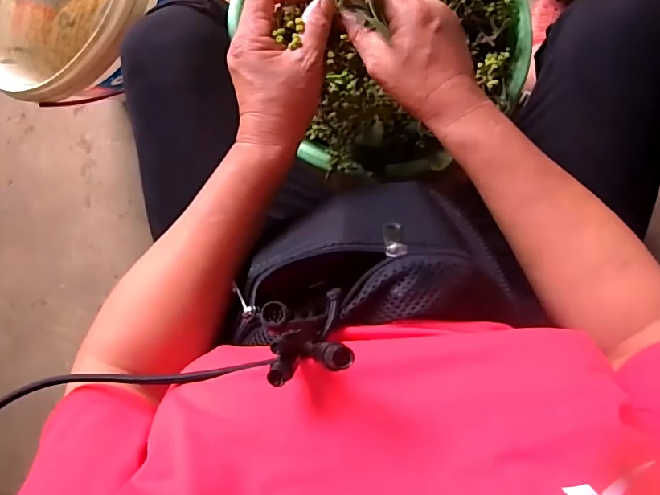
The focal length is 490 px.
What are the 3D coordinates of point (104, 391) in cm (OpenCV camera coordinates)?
(-14.3, 9.2, 28.1)

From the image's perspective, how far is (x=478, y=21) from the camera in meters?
0.46

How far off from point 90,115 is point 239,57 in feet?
2.32

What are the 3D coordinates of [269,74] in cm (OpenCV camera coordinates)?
(-4.3, -12.3, 33.3)

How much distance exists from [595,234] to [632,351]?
8.3 centimetres

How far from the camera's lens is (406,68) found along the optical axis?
32.4cm

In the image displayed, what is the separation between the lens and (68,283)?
0.94 m

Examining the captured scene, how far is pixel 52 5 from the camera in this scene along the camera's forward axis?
0.68 metres

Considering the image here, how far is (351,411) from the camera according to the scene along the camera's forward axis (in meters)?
0.23

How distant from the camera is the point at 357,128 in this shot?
47.1 cm

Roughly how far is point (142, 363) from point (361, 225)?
7.10 inches

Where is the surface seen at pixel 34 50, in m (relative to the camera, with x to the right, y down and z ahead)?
(-0.484, -0.322, 0.657)

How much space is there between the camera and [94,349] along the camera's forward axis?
0.32 meters

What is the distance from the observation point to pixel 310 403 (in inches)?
9.08

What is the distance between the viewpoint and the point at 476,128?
12.67 inches
